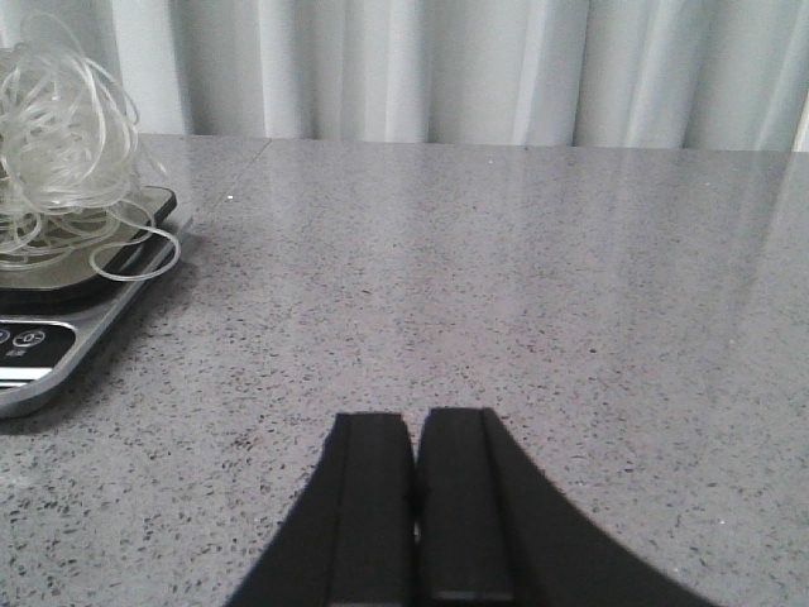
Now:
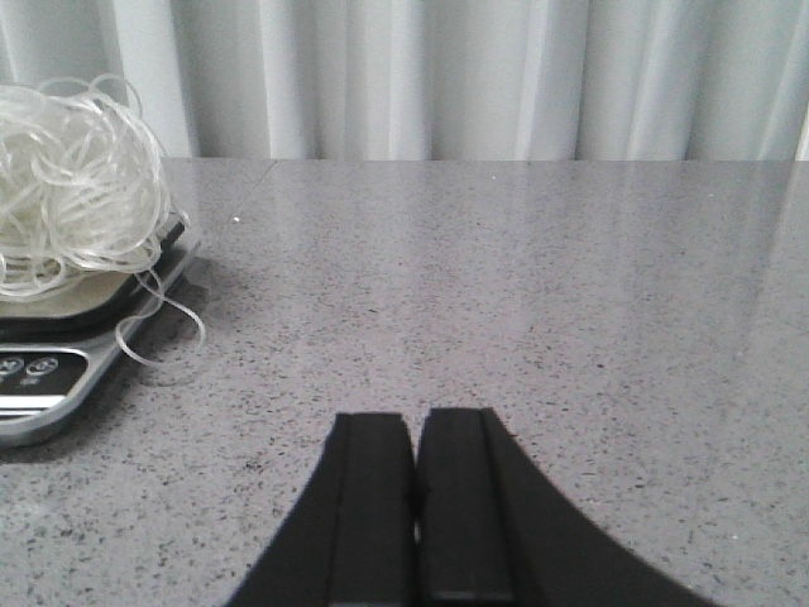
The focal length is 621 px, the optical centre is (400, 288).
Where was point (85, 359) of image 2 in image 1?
[73, 332]
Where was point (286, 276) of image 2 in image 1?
[279, 255]
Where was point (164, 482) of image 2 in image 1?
[151, 456]
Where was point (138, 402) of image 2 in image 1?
[126, 377]
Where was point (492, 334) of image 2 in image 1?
[485, 317]
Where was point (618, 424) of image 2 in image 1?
[609, 408]
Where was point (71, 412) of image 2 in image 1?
[58, 385]
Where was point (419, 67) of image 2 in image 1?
[417, 48]
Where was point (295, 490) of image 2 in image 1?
[284, 467]
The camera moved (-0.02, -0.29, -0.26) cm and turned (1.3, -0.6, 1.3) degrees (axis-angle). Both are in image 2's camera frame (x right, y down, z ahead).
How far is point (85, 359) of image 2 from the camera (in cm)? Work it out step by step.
In image 1: (73, 332)
Lens distortion: small
With the camera's turn undone = (73, 332) rotated by (-1.3, 0.6, -1.3) degrees = (82, 353)
Disparity in y = 353 - 359 = -6 px, too small to triangulate
Depth by eye ≈ 27.6 cm
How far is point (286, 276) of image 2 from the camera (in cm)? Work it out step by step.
In image 1: (279, 255)
Lens distortion: small
With the camera's turn undone = (279, 255) rotated by (-1.3, 0.6, -1.3) degrees = (285, 272)
Disparity in y = 272 - 276 = -4 px, too small to triangulate
Depth by eye ≈ 40.6 cm
